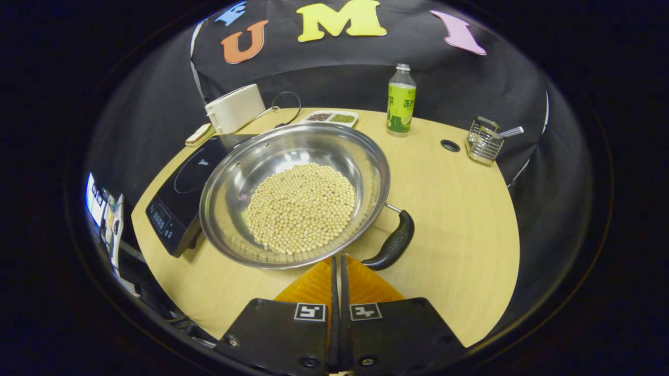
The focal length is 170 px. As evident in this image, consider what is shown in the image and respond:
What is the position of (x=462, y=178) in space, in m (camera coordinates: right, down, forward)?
(0.256, -0.023, 0.269)

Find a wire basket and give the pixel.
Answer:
(483, 141)

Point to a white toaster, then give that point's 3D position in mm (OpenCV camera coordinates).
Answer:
(235,108), at (-344, -318, 457)

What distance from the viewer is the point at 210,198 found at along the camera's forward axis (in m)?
0.214

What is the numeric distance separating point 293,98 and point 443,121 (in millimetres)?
657

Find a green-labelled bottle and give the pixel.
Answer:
[401,99]

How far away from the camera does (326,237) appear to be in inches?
8.39

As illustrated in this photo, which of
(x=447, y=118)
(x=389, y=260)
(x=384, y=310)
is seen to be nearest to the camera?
(x=384, y=310)

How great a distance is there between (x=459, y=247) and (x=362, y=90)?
0.658 metres

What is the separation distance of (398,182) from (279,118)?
488mm

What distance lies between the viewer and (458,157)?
1.031 ft

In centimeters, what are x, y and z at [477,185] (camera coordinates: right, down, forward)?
(28.7, -0.8, 25.1)

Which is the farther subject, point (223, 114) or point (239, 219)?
point (223, 114)

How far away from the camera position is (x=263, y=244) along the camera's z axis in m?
0.205

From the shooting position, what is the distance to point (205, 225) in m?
0.176

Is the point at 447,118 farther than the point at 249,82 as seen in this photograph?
No

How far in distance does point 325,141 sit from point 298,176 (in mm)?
83

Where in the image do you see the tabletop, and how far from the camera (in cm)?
(461, 219), 21.1 cm

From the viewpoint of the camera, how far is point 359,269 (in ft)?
0.372

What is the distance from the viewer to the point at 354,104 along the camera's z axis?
0.618 m

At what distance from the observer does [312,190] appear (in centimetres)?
26.2
